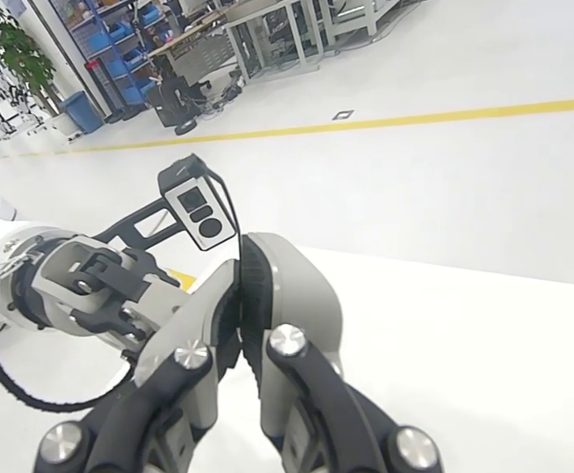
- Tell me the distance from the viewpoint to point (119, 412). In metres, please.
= 0.07
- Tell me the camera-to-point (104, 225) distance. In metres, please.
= 2.54
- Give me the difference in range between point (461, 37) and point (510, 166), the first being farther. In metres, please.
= 1.24
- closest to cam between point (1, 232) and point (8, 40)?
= point (1, 232)
